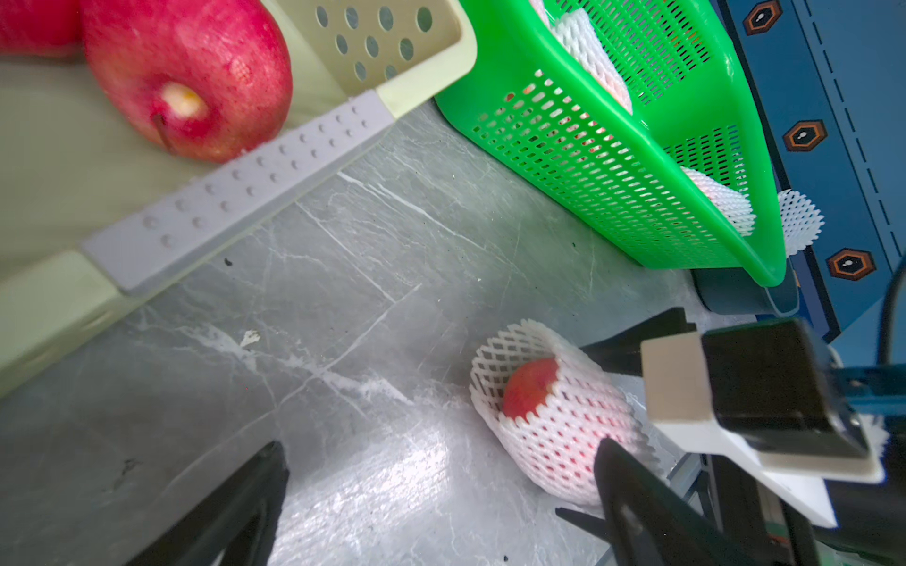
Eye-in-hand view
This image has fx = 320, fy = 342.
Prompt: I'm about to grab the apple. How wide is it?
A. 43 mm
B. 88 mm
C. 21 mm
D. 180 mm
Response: C

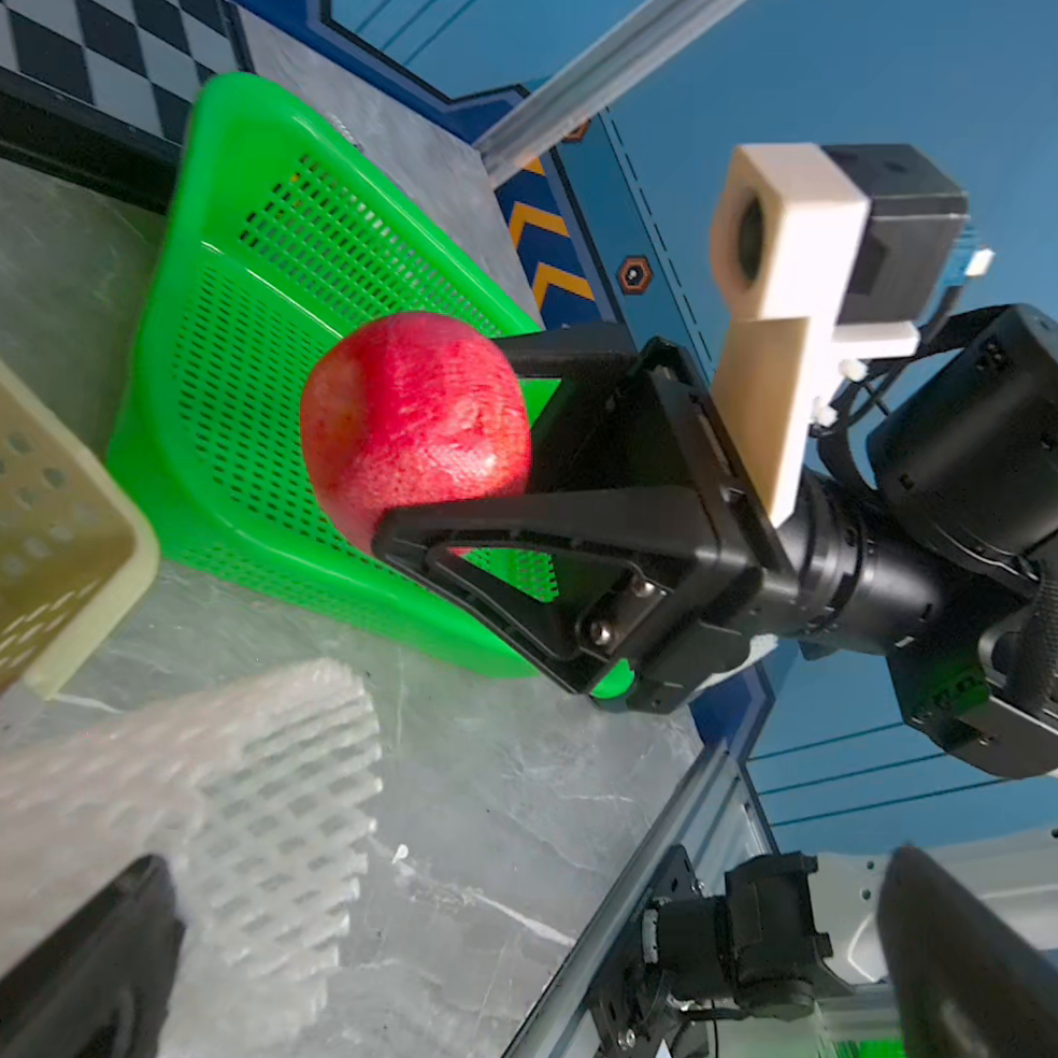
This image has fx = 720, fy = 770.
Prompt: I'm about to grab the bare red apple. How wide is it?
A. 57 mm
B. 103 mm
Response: A

